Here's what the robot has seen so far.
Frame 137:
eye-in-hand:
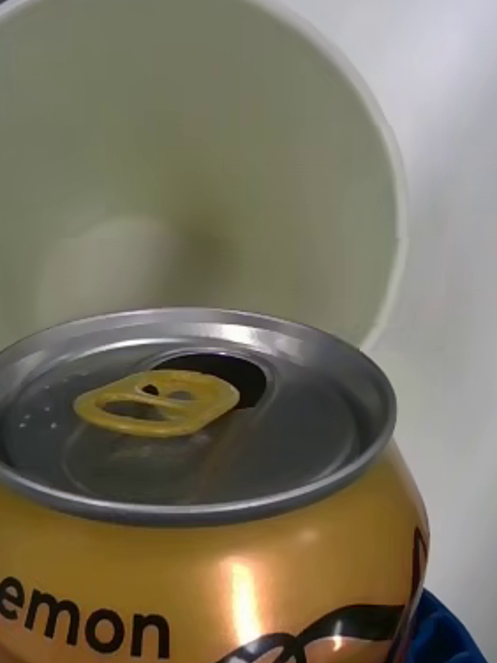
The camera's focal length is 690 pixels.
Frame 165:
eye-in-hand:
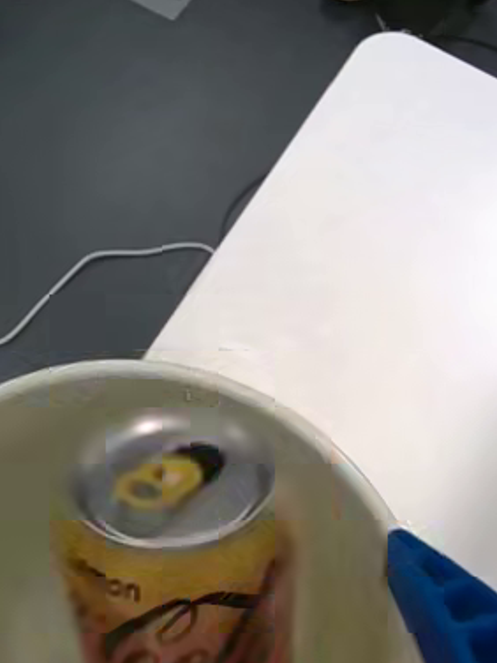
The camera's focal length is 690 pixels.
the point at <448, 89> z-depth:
0.626 m
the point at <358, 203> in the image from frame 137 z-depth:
0.323 m
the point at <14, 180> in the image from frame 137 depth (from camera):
0.367 m
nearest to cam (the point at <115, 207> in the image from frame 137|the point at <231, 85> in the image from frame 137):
the point at <231, 85> in the image from frame 137
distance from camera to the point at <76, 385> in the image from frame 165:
0.248 m
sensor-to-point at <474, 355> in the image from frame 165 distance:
0.532 m
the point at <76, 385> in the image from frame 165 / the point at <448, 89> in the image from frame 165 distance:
0.502 m
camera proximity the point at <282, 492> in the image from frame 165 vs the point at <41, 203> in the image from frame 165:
the point at <282, 492> in the image from frame 165
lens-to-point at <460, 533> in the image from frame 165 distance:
0.481 m
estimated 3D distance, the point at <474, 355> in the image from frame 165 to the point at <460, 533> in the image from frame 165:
0.132 m
